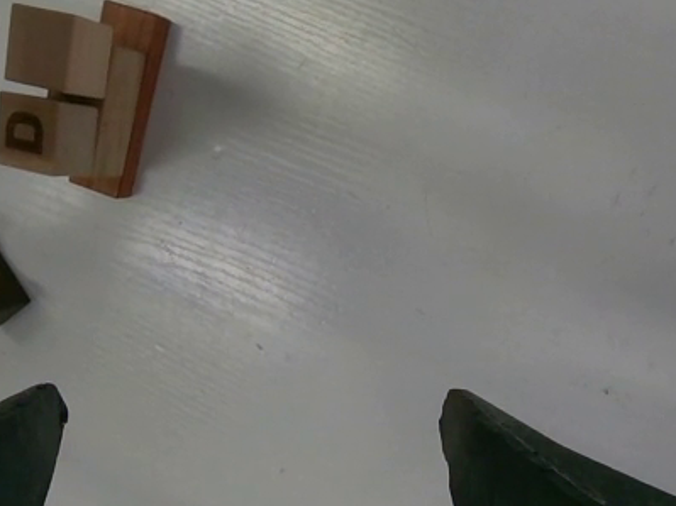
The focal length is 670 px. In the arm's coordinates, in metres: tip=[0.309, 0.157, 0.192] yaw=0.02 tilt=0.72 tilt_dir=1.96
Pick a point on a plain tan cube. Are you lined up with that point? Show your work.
Plain tan cube: at (58, 49)
Spot straight below the gripper: (381, 280)
Error right in the image ≈ -0.116 m
Error up in the image ≈ 0.098 m
Image right, in the arm's axes = (cos(yaw), sin(yaw)) = (cos(0.02), sin(0.02)) = (1.000, 0.020)
Image up, in the arm's axes = (-sin(yaw), cos(yaw)) = (-0.020, 1.000)
Move = error right × image right + error up × image up = -0.116 × (1.000, 0.020) + 0.098 × (-0.020, 1.000) = (-0.118, 0.096) m
Target = tip + move = (0.309, 0.157) + (-0.118, 0.096) = (0.191, 0.253) m
Length of the move = √((-0.118)² + 0.096²) = 0.152 m
Lined up (within 0.02 m)? 0.152 ≥ 0.02, so no
